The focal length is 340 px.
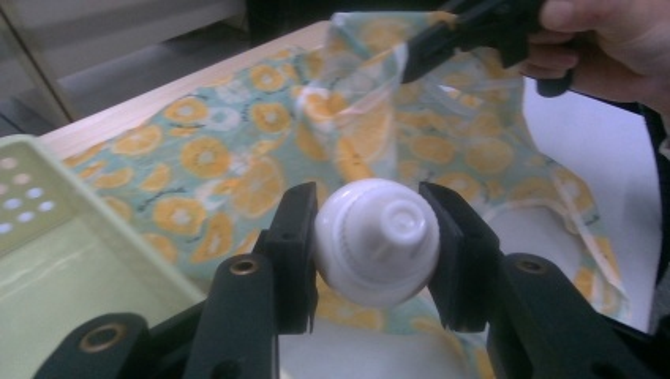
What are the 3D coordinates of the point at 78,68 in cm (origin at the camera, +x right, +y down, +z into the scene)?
(-97.2, -45.8, 128.5)

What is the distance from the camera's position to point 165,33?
1.49 metres

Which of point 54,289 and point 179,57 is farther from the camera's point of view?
point 179,57

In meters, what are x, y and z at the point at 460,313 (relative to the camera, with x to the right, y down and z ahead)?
(0.028, 0.028, 0.077)

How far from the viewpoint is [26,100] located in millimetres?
1393

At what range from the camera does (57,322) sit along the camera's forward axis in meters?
0.24

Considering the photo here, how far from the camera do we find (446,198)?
96mm

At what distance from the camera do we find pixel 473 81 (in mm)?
246

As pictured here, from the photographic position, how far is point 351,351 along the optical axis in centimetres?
23.9

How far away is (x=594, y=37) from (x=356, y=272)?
0.883ft

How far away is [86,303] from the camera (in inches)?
9.85

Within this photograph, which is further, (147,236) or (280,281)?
(147,236)

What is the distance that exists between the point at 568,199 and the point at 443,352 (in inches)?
7.14

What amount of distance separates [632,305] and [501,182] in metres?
0.14

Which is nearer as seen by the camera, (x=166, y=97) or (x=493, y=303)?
(x=493, y=303)

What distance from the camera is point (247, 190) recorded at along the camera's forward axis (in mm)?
252

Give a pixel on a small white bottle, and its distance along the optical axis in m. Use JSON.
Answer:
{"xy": [376, 240], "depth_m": 0.072}

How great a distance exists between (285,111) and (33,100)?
1.45 m
